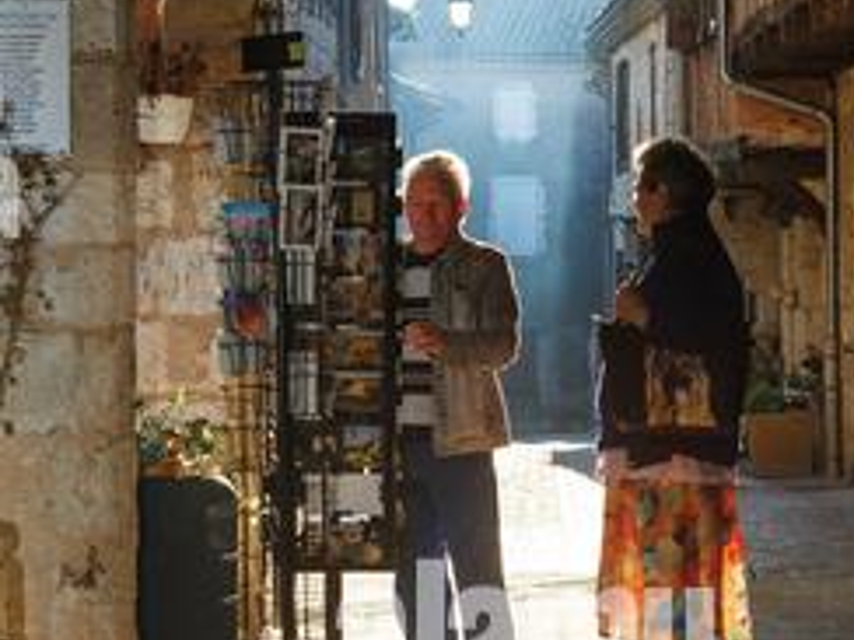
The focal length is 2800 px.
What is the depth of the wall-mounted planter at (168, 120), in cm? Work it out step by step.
Edges: (136, 120), (192, 120)
True size ≈ 21.7 cm
Size in the image = 192 - 136 = 56 px
Distance = focal length * true size / size in the image = 2800 * 21.7 / 56 = 1085.0 cm
